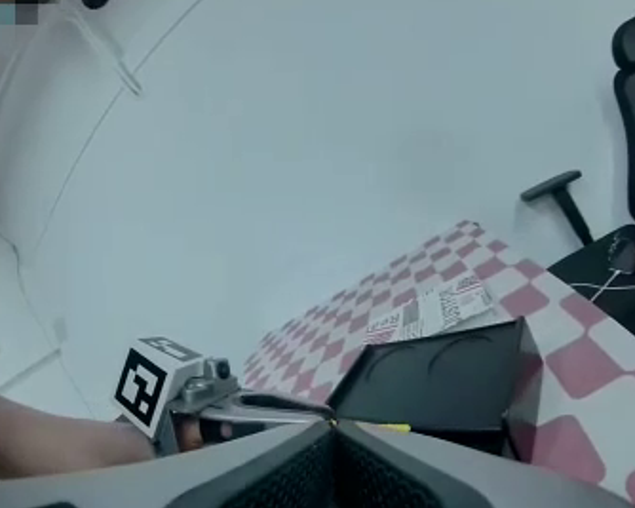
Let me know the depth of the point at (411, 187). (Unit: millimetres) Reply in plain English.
I'd say 992 millimetres.
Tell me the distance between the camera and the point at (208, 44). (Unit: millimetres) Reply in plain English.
It's about 1035 millimetres away.
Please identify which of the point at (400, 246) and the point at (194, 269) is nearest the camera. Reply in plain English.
That would be the point at (400, 246).
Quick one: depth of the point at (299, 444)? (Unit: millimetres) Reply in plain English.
It's roughly 86 millimetres from the lens.
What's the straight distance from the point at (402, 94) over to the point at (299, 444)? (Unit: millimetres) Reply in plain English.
About 1091 millimetres apart.
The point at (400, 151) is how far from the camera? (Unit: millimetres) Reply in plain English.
It's about 972 millimetres away.
